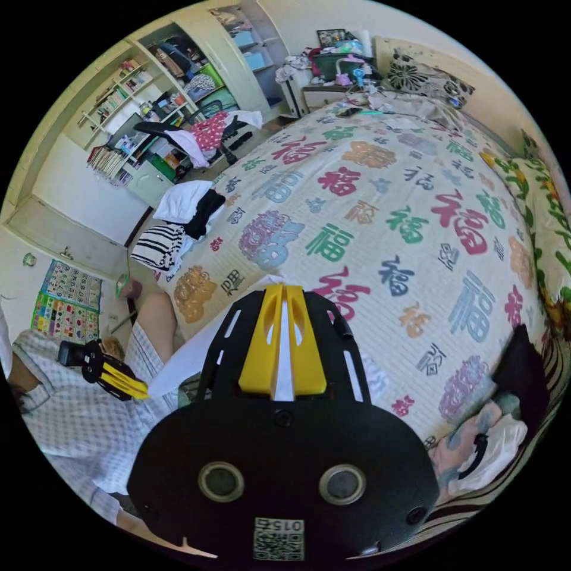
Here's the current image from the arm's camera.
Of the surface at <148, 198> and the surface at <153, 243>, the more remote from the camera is the surface at <148, 198>.
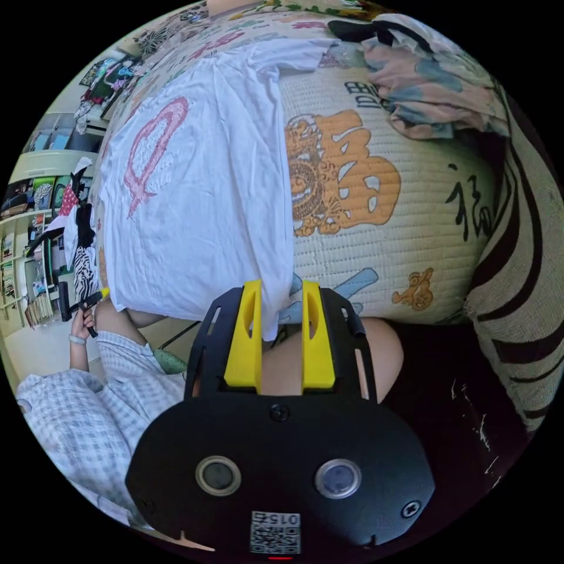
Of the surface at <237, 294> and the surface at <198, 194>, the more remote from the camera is the surface at <198, 194>.
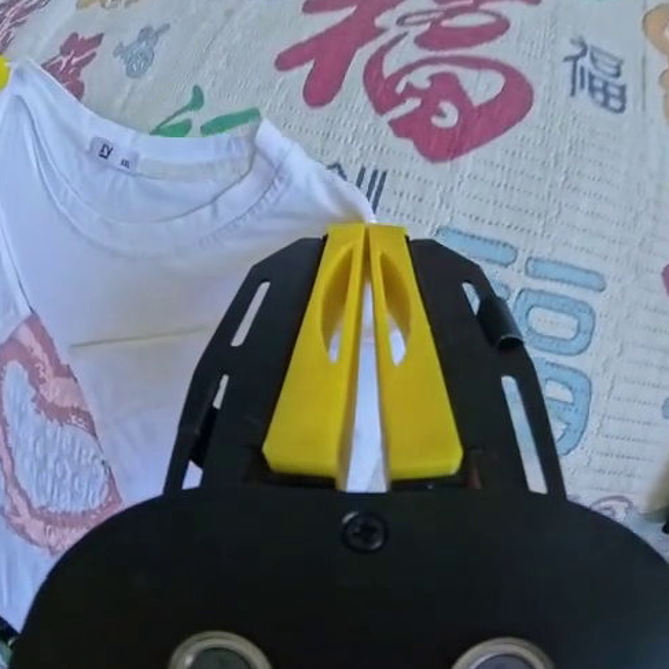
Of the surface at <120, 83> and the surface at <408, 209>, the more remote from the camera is the surface at <120, 83>.
